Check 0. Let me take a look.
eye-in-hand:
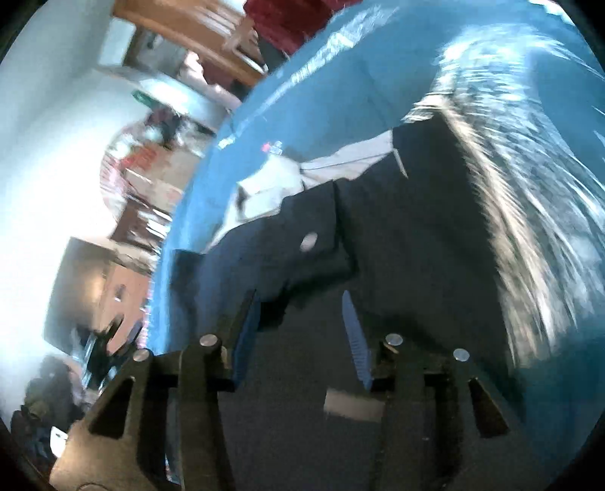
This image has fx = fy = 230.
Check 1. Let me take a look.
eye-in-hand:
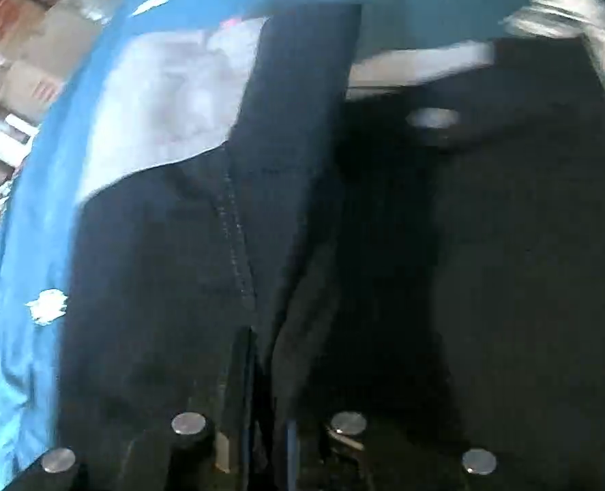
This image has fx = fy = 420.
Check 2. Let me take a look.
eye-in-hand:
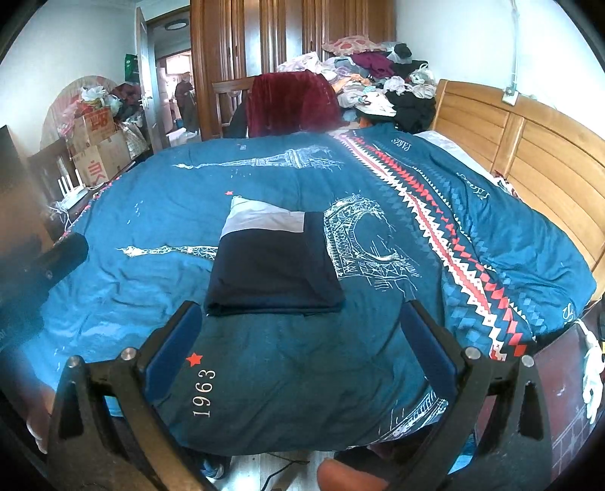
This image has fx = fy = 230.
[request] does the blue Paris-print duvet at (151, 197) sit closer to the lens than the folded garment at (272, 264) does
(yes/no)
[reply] No.
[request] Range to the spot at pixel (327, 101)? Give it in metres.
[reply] 1.42 m.
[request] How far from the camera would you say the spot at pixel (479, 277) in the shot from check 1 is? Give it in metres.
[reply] 0.13 m.
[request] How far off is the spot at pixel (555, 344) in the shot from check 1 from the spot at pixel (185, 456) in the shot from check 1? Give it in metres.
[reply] 0.11 m.
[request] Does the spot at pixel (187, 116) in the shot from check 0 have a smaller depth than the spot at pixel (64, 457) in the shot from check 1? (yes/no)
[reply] No.
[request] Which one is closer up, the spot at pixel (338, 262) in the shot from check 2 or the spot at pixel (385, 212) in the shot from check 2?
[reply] The spot at pixel (338, 262) in the shot from check 2.
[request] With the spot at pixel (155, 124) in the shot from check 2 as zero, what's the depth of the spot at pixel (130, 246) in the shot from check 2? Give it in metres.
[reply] -1.54 m.
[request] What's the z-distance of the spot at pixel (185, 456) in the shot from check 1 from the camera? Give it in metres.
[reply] 0.08 m.
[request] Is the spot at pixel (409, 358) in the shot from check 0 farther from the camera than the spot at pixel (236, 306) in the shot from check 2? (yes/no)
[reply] No.
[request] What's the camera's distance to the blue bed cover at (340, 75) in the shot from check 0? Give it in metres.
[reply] 0.40 m.
